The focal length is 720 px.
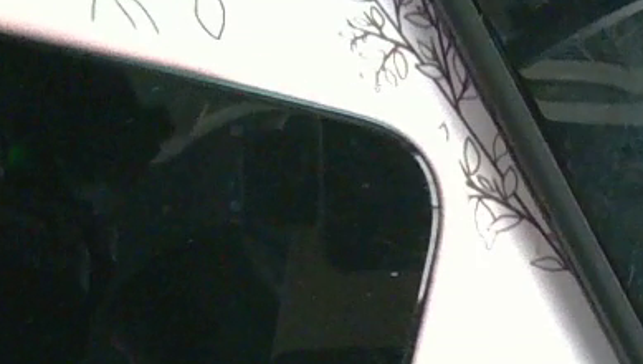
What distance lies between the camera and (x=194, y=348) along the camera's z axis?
0.284 feet

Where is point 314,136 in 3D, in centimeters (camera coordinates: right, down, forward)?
(0.0, -0.5, 8.6)

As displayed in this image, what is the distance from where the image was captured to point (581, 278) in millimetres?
91

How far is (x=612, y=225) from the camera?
8.9 cm

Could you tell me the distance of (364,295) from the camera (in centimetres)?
8.6

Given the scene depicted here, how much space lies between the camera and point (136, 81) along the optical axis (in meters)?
0.087

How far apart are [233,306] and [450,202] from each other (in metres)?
0.030

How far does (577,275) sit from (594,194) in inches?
0.44

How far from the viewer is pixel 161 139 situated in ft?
0.286

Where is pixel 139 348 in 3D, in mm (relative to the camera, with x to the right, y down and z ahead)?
(-21, 19, 87)

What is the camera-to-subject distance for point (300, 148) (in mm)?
86

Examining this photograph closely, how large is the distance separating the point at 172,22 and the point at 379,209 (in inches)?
1.39

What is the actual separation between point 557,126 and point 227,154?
41 mm

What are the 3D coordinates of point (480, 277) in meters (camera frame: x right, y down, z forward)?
(0.021, 0.013, 0.092)

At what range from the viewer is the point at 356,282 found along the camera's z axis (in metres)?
0.086

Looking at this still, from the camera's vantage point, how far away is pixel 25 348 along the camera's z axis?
0.086 metres

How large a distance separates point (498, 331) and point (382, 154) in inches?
1.13
